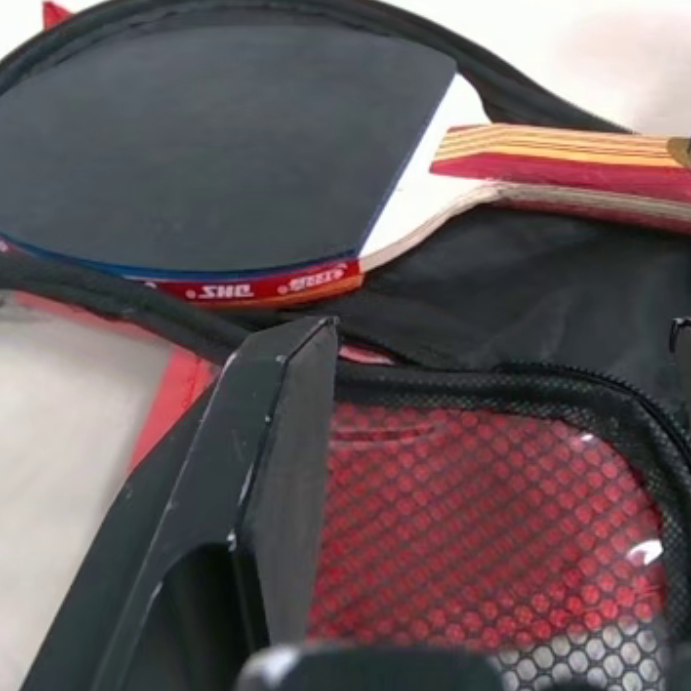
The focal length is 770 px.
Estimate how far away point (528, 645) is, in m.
0.14
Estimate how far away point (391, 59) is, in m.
0.27
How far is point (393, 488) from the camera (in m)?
0.16
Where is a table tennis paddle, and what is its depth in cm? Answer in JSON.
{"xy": [213, 164], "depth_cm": 22.1}
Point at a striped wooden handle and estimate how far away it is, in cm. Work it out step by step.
Location: (615, 176)
Edge pixels: (608, 218), (613, 132)
Size in the image = √((613 − 608)² + (218 − 132)²) = 86 px
True size ≈ 2.5 cm
Distance = focal length × true size / size in the image = 770 × 2.5 / 86 = 22.4 cm
